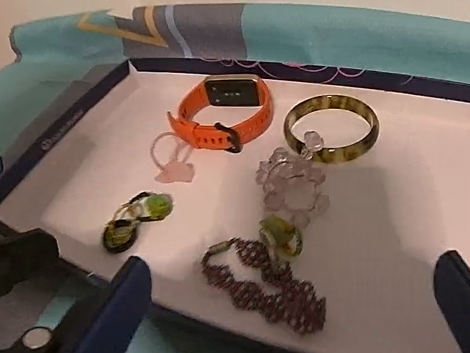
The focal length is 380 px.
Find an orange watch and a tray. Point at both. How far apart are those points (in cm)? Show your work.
Orange watch: pixel (220, 90), depth ≈ 27.4 cm
Tray: pixel (431, 192), depth ≈ 20.4 cm
Gap in the image plane ≈ 14.8 cm
Depth gap = 27.4 - 20.4 = 7.0 cm
Straight-line distance = √(gap in the image plane² + depth gap²) = √(14.8² + 7.0²) = 16.4 cm
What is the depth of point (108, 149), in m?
0.261
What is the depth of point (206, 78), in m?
0.276
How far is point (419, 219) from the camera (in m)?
0.191
